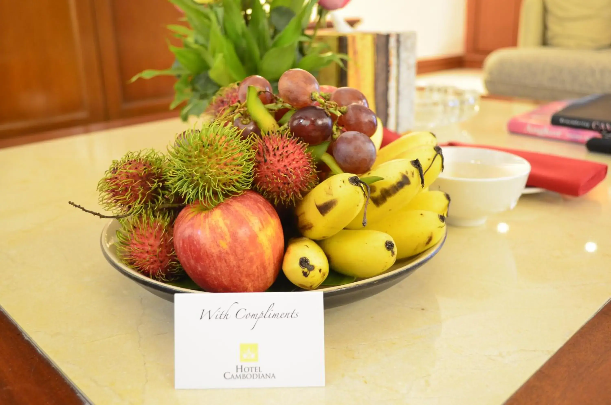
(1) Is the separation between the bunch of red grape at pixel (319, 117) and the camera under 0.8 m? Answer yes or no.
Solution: Yes.
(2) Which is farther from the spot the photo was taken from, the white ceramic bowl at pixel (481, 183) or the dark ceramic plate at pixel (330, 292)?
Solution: The white ceramic bowl.
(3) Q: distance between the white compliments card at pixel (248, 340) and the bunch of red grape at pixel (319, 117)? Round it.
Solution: 0.16 m.
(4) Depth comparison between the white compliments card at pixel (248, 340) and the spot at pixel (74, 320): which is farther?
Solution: The spot at pixel (74, 320).
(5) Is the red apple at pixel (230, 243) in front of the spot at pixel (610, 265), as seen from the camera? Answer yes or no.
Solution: Yes.
